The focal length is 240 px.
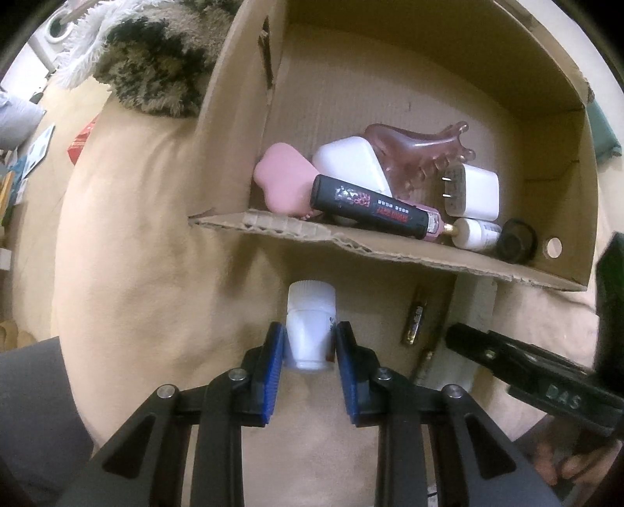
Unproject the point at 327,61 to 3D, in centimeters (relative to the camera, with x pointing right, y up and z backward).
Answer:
(1.3, 15.4, -13.3)

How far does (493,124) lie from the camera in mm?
154

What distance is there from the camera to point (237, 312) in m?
0.134

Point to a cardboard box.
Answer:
[554,156]

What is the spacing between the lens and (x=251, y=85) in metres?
0.081

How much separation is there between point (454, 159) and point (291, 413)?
22.2 cm

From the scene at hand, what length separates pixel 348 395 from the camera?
77 mm

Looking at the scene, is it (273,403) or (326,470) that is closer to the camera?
(273,403)

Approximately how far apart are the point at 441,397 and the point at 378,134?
160mm

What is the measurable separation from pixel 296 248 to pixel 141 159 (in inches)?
5.42

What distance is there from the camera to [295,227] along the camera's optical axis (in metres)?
0.063

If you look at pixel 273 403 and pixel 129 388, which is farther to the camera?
pixel 129 388

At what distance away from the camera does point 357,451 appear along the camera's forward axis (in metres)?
0.131

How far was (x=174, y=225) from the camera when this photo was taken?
134 millimetres

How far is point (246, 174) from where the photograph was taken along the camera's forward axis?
115 mm

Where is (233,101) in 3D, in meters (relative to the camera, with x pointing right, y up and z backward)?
(-0.025, 0.054, -0.064)

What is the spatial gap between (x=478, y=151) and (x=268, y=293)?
0.212 meters

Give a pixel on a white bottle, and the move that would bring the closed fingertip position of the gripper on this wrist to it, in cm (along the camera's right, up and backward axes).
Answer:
[310,324], offset (0.1, 0.8, 2.3)
